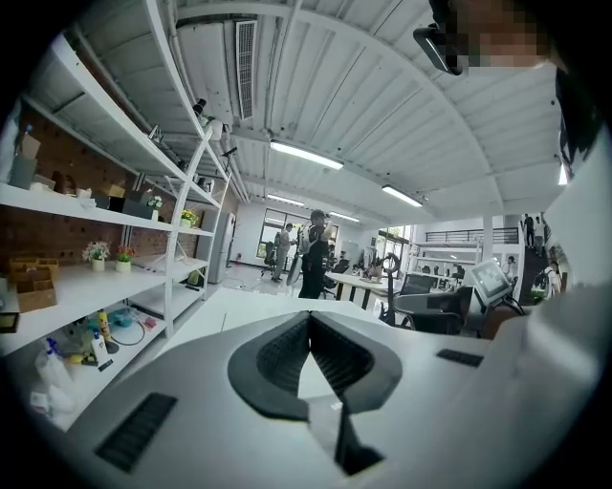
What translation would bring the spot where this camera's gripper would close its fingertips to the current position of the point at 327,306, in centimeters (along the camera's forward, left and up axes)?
(63.7, -10.3, -30.0)

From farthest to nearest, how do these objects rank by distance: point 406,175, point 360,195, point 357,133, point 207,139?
1. point 360,195
2. point 406,175
3. point 357,133
4. point 207,139

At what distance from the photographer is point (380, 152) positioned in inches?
82.18

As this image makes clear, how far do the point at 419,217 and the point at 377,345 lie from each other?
5225 mm

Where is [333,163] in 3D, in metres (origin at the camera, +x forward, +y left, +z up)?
(2.156, -0.422, 1.276)

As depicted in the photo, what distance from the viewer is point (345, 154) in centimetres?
237.8

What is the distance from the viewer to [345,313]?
675 millimetres

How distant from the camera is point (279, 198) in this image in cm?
442.5

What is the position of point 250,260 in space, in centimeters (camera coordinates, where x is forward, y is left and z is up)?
(461.1, 191.5, -61.5)

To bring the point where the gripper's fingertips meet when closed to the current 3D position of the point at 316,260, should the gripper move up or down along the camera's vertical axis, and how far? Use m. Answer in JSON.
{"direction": "down", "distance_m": 0.200}

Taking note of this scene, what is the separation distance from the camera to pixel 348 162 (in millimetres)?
2532

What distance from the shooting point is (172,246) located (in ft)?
3.08

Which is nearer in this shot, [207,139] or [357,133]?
[207,139]

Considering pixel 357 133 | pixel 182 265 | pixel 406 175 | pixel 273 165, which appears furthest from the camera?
pixel 273 165

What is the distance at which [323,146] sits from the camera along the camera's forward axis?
7.533 feet

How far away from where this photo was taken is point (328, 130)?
6.227ft

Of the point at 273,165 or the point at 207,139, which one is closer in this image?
the point at 207,139

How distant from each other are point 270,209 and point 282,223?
25.61 inches

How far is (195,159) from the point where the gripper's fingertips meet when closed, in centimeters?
152.2

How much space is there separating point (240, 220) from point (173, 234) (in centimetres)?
394.6

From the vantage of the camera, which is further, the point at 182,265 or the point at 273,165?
the point at 273,165

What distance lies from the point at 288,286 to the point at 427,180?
4.20 m

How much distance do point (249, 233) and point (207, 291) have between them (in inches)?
109.25

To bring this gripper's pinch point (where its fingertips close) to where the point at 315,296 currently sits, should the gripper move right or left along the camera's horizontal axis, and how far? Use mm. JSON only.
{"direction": "right", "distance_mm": 104}

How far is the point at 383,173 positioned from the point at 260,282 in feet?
12.70

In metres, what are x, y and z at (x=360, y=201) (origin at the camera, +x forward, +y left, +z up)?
(4.245, -1.639, 1.247)

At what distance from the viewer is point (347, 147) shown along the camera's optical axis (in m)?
2.19
